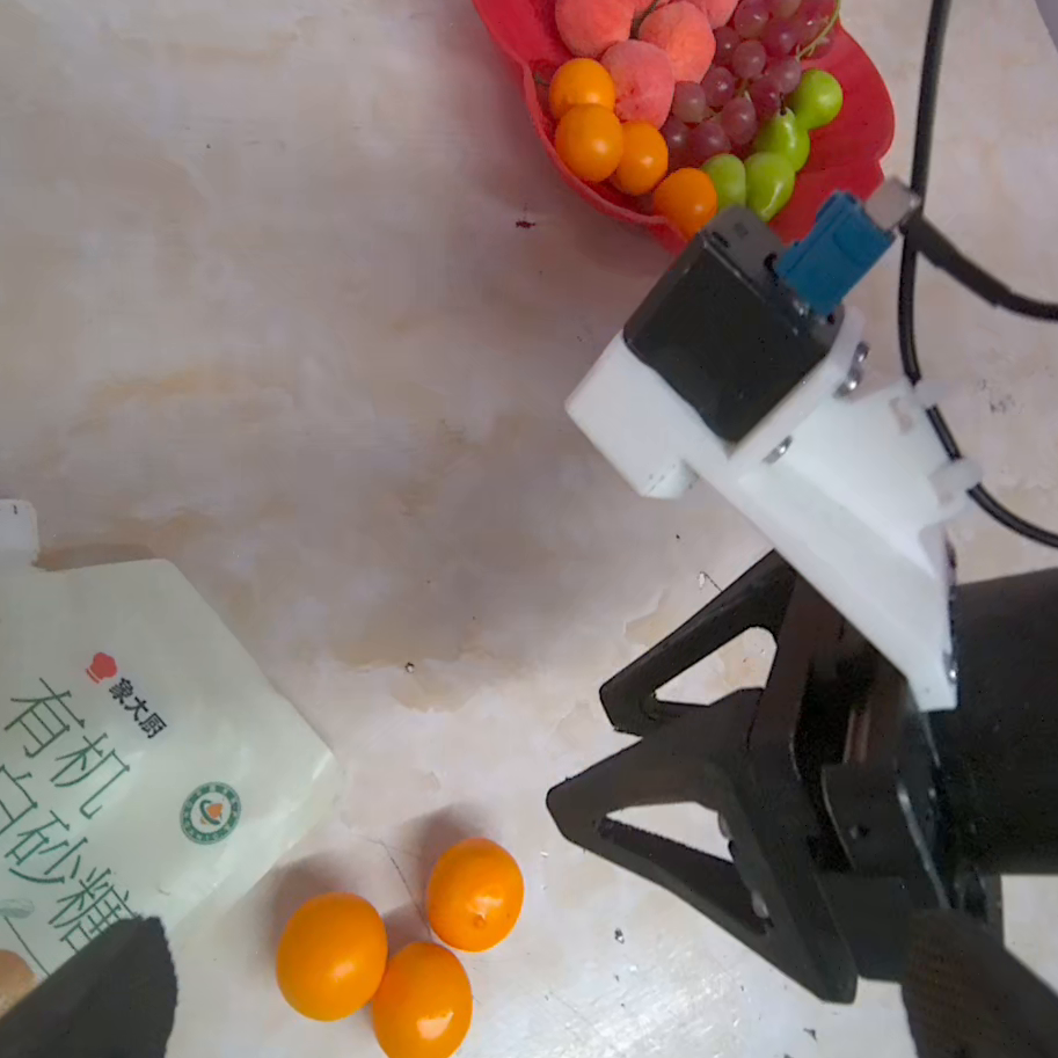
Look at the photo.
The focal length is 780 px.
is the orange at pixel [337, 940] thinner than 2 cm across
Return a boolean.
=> false
